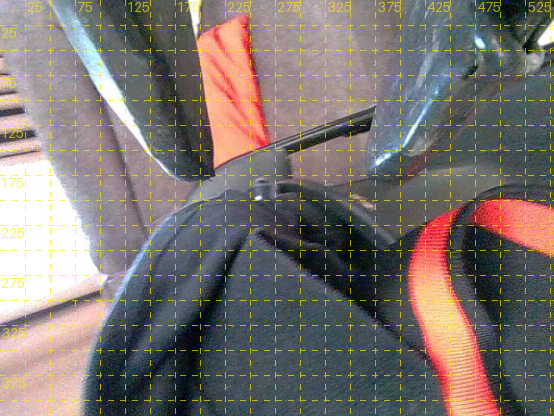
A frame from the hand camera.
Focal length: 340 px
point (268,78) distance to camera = 66 cm
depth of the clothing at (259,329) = 8 cm
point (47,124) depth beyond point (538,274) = 90 cm
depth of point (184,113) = 7 cm
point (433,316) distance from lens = 7 cm
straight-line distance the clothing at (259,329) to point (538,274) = 6 cm
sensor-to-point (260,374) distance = 8 cm
